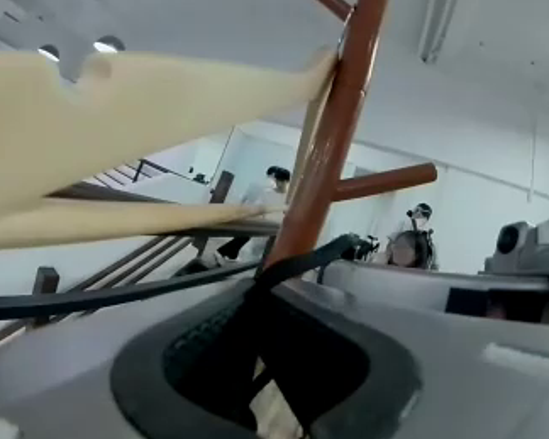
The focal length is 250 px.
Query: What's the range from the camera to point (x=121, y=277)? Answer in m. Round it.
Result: About 2.32 m from the camera.
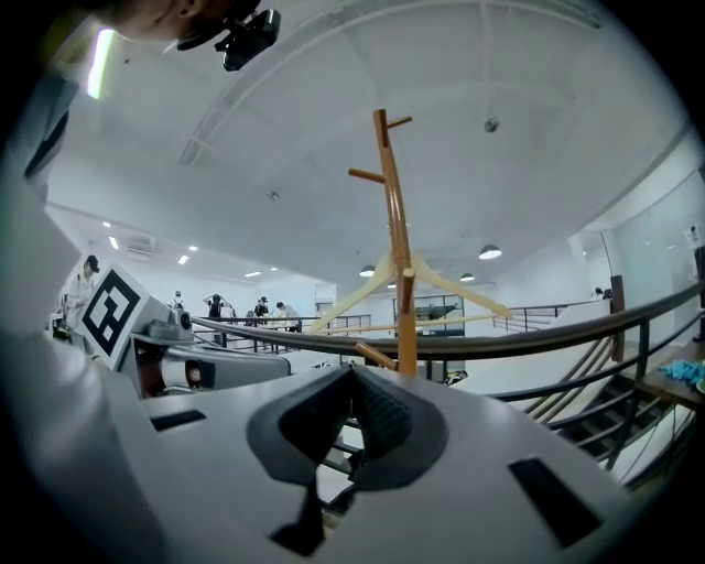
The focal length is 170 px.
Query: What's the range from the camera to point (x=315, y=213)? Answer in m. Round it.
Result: About 3.48 m from the camera.
